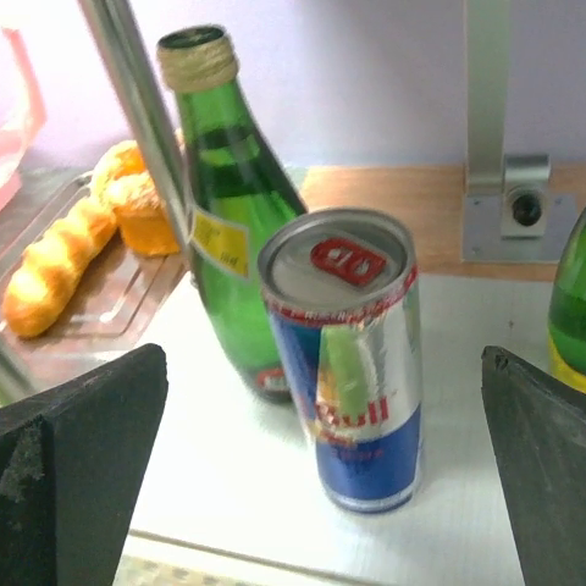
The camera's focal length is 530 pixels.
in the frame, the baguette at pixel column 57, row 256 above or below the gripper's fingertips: above
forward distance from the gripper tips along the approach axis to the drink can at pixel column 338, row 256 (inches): 1.5
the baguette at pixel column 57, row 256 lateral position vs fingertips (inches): left 10.3
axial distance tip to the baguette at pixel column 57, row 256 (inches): 10.2
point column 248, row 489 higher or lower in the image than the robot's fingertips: lower
